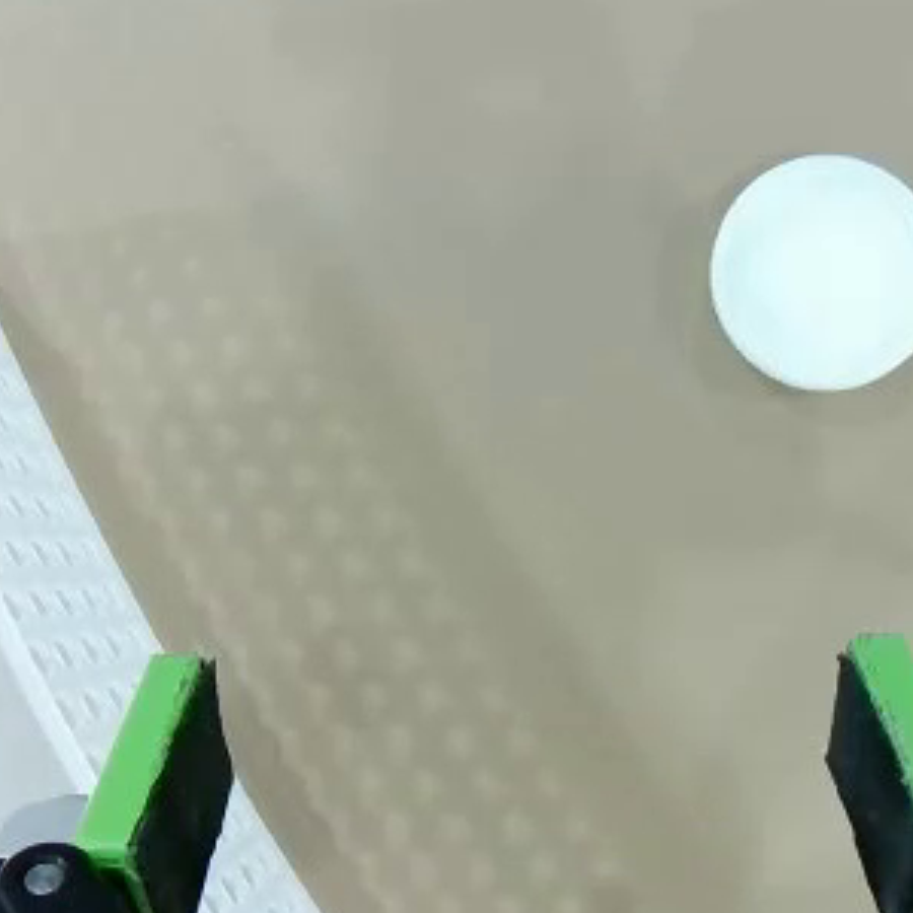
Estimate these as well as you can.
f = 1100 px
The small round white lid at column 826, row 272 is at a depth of 240 millimeters.
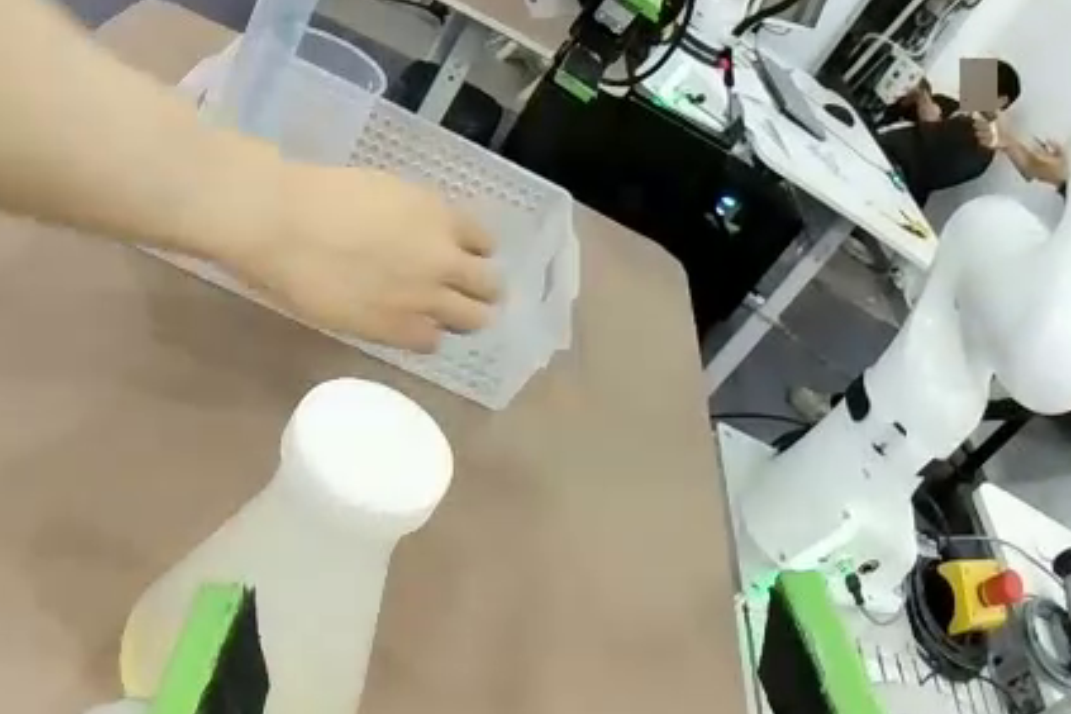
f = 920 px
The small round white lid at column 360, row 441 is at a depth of 267 millimeters.
